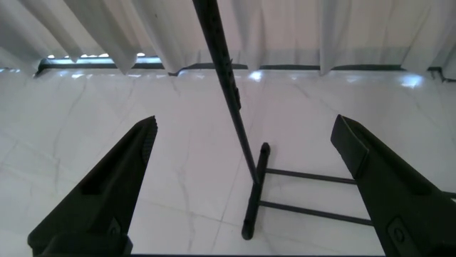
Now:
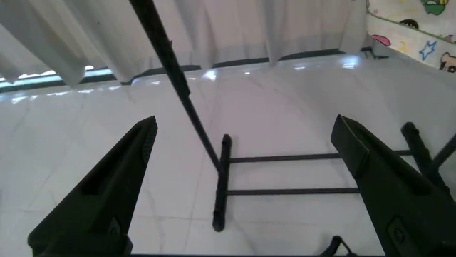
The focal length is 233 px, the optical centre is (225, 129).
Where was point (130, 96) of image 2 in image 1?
[176, 87]
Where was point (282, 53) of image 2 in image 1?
[336, 62]
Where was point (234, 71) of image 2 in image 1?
[281, 75]
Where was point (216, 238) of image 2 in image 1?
[244, 245]
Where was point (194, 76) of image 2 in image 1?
[239, 74]
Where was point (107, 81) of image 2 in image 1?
[155, 70]
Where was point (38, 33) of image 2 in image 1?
[101, 20]
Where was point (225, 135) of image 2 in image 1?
[264, 144]
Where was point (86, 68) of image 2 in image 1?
[138, 54]
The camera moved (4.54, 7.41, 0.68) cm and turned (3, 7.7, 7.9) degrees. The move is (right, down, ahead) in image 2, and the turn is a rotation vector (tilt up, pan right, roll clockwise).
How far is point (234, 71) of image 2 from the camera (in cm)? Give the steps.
In image 1: (281, 75)
Lens distortion: small
Without the rotation = (281, 75) rotated by (-3, -7.7, -7.9) degrees = (242, 84)
Shift in y = 84 - 71 = 13 px
Pixels from centre = 84 - 129 = -45 px
Depth = (focal length × move down - pixels from centre × move ahead) / shift = (233 × 7.41 - (-45) × 0.68) / 13 = (1726.53 - (-30.6)) / 13 = 1757.13 / 13 = 135.2 cm
